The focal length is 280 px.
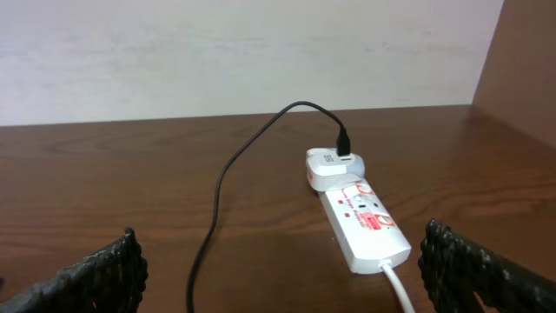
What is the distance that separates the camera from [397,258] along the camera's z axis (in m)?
0.28

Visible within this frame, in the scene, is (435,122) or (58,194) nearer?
(58,194)

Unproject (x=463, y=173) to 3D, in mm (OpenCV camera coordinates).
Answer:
(288, 28, 427)

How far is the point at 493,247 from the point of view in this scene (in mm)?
307

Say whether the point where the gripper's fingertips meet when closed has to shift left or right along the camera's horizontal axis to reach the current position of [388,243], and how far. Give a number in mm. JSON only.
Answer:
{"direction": "right", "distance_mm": 114}

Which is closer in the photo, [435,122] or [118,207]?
[118,207]

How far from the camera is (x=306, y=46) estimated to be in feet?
1.86

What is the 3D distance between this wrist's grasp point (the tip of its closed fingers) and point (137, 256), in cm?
4.6

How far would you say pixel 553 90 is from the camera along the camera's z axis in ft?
1.58

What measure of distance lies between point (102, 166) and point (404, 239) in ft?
1.44

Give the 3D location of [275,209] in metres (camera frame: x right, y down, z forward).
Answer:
(0.000, 0.070, 0.359)

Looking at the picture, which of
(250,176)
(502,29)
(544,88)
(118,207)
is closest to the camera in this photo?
(118,207)

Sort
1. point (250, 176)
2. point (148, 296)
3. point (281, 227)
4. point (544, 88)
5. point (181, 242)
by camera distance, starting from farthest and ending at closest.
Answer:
point (544, 88) → point (250, 176) → point (281, 227) → point (181, 242) → point (148, 296)

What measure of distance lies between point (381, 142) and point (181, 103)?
40.8 centimetres

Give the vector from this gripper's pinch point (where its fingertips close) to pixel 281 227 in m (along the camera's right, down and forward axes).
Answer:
(0.007, 0.050, 0.239)

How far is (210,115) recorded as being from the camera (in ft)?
2.01

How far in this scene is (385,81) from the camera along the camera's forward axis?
24.64 inches

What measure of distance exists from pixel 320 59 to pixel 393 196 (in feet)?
1.08

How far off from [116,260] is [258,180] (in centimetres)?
33.2

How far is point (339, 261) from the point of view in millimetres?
293

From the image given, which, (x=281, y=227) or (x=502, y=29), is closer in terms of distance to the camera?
(x=281, y=227)

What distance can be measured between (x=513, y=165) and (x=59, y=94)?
0.82 m

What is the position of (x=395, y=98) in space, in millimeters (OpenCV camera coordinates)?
(279, -131, 650)

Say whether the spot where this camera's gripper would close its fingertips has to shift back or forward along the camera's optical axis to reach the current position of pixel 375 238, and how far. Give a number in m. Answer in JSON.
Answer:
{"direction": "forward", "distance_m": 0.191}

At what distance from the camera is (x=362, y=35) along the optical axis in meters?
0.57

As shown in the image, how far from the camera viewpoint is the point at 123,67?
54.0 centimetres

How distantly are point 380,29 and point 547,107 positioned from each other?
12.82 inches
